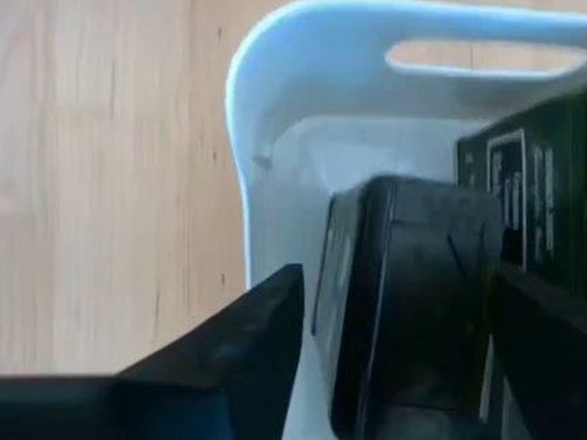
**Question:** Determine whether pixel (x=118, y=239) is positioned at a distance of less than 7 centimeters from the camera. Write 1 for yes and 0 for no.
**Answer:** 0

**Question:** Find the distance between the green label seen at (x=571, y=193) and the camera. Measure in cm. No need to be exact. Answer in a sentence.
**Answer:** The green label seen at (x=571, y=193) sits 10 centimeters from the camera.

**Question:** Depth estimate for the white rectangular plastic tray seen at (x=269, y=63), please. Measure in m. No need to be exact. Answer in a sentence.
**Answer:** The range from the camera to the white rectangular plastic tray seen at (x=269, y=63) is 0.11 meters.

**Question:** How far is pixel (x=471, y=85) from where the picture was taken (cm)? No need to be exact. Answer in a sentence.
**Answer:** Relative to the camera, pixel (x=471, y=85) sits at a depth of 13 centimeters.

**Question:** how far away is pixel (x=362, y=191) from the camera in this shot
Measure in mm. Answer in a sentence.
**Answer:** Seen from the camera, pixel (x=362, y=191) lies at a depth of 98 millimeters.

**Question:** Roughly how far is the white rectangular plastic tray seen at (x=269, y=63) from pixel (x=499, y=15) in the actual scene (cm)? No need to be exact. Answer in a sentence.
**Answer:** Taking depth into account, the white rectangular plastic tray seen at (x=269, y=63) and pixel (x=499, y=15) are 5 centimeters apart.

